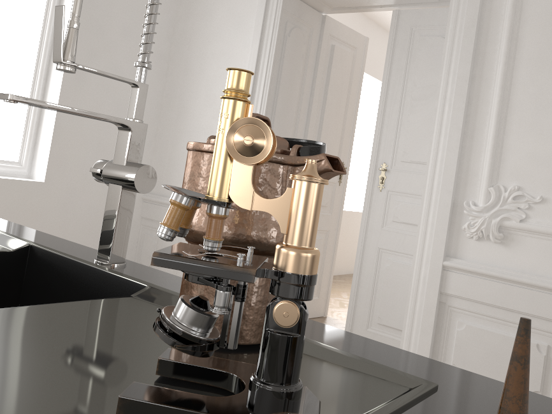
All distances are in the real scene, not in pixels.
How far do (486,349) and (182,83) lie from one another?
2.83m

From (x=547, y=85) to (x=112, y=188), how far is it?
2509 millimetres

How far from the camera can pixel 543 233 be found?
278 cm

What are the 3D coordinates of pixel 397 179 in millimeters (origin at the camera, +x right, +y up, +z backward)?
(833, 189, -3860)

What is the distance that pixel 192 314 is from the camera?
1.61 ft

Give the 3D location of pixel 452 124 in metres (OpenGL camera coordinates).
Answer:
(0.96, 0.45, -3.03)

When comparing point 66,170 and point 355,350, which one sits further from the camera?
point 66,170

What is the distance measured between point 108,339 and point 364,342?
34cm

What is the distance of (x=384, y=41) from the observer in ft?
24.1

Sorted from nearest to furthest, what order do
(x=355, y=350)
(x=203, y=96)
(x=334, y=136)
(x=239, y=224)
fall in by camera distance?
(x=239, y=224)
(x=355, y=350)
(x=203, y=96)
(x=334, y=136)

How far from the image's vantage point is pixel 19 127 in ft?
12.5

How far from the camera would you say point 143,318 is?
0.76 m

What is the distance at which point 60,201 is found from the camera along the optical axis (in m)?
3.88

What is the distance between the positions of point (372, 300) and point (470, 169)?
4.26ft

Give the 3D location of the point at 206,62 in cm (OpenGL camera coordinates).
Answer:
(-52, 109, -419)

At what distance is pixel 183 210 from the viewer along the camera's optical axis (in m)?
0.48

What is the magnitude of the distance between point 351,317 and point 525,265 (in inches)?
57.0

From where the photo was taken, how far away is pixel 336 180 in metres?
4.71

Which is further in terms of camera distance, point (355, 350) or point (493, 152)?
point (493, 152)

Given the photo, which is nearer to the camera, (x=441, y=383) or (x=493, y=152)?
(x=441, y=383)

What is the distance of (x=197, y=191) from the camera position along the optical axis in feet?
2.21

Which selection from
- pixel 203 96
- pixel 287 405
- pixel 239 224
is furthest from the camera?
pixel 203 96

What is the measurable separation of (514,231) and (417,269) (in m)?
0.56
